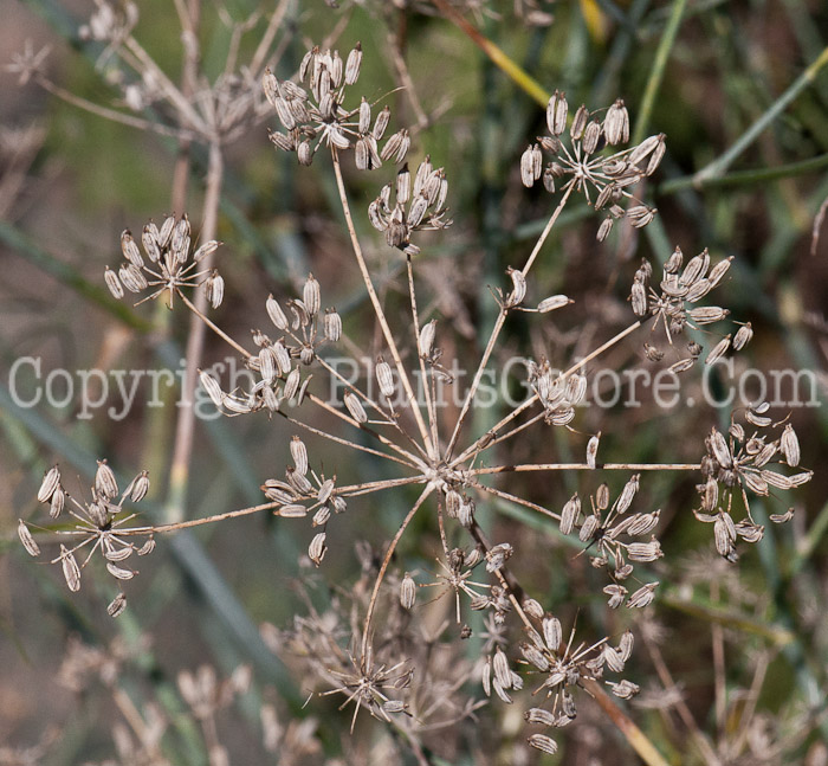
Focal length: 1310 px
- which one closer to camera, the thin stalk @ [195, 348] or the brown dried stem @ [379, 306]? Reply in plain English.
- It looks like the brown dried stem is nearer.
